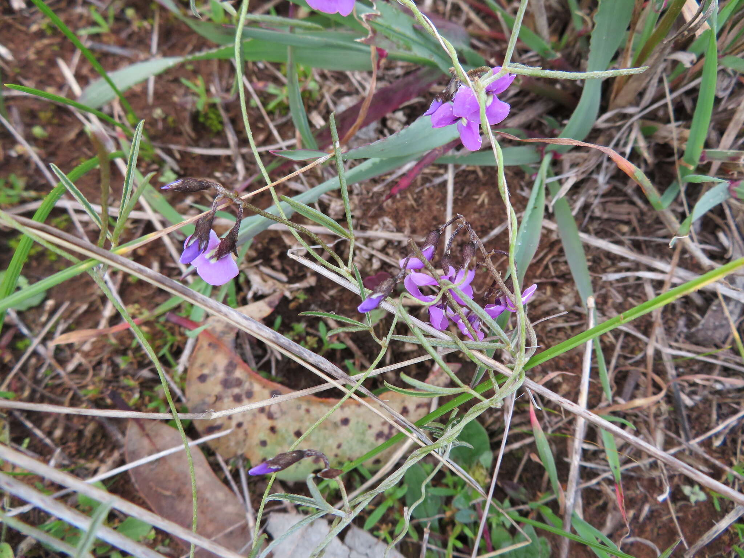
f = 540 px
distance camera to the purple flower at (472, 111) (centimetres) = 11.9
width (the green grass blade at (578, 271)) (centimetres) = 0.6
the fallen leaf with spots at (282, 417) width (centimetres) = 3.0
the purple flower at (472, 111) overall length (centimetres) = 2.2
